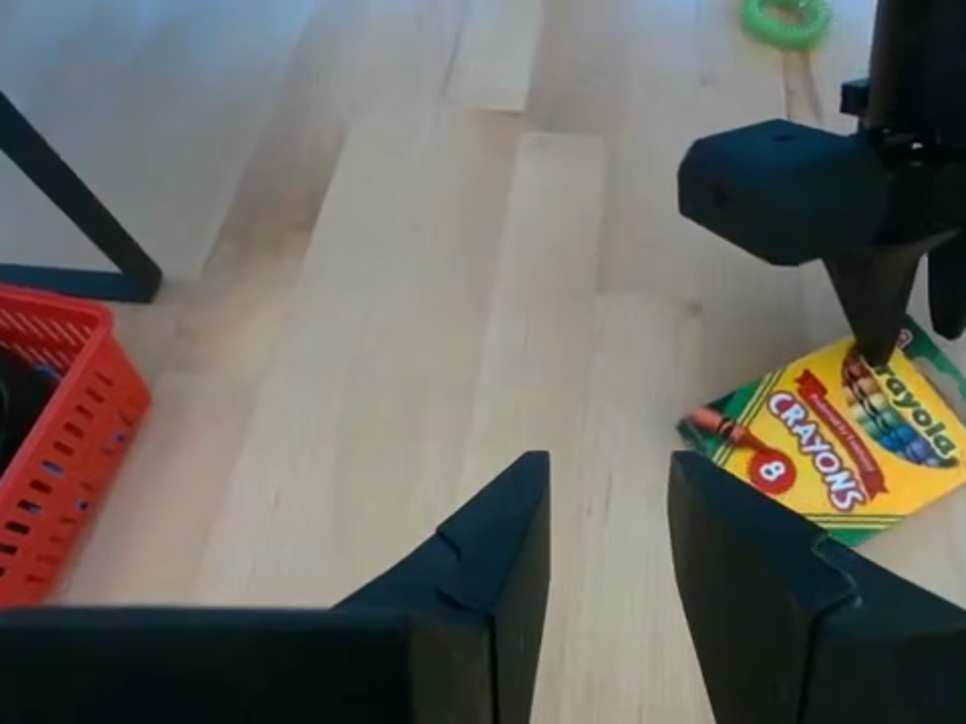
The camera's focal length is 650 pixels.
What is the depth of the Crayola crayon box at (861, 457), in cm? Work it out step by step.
True span ≈ 7.1 cm
Edge pixels: (808, 357), (896, 521)
Span in the image = √((896 - 808)² + (521 - 357)²) = 186 px
Depth = focal length · true span / span in the image = 650 · 7.1 / 186 = 24.8 cm
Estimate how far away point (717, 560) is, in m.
0.083
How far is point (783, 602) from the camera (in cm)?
6.5
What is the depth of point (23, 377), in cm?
25.0
